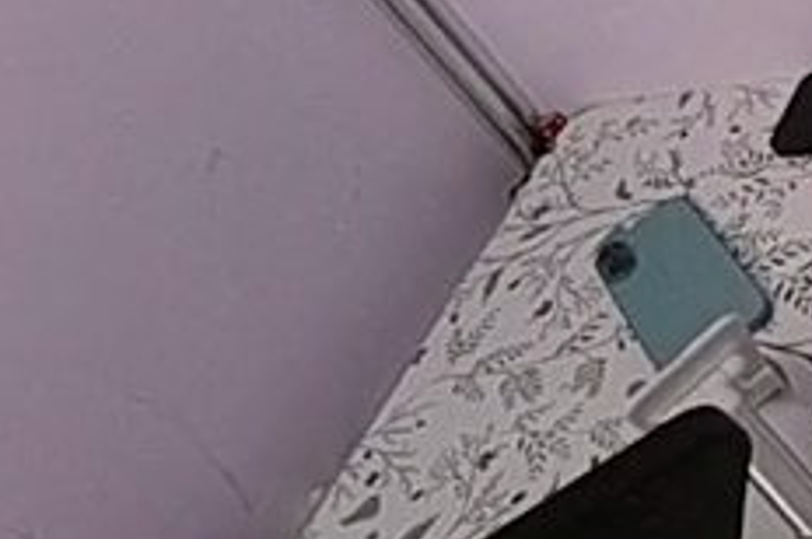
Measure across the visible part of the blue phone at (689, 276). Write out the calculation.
Actual span ≈ 7.2 cm
Endpoints: (624, 319), (730, 251)
Apparent span = √((730 − 624)² + (319 − 251)²) = 126 px
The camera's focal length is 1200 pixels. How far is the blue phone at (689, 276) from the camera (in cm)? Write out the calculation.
Distance = focal length × actual span ÷ apparent span = 1200 × 7.2 ÷ 126 = 68.6 cm
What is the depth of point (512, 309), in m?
0.77
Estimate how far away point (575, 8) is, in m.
0.80
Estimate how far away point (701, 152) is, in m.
0.75
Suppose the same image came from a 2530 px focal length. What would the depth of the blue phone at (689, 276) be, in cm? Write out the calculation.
Distance = focal length × actual span ÷ apparent span = 2530 × 7.2 ÷ 126 = 144.6 cm
